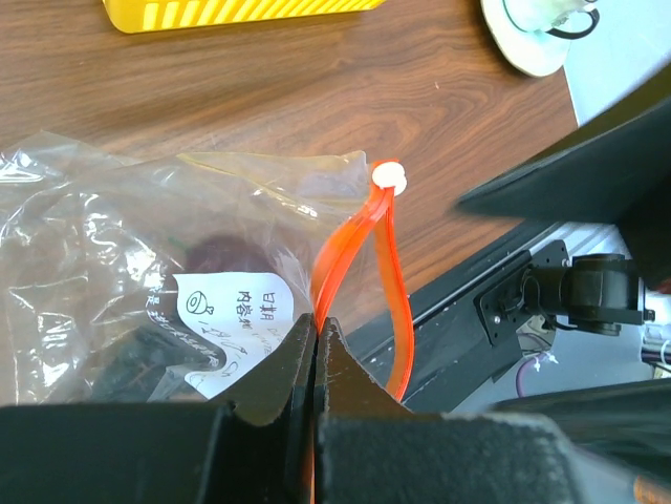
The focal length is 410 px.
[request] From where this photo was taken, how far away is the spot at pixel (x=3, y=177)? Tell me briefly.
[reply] 27.1 cm from the camera.
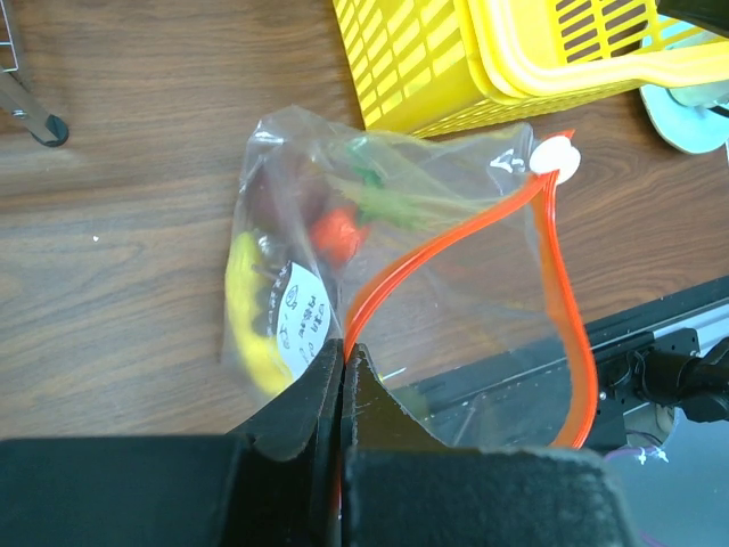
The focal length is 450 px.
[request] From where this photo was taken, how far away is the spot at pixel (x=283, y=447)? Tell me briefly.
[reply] 6.9 cm from the camera.
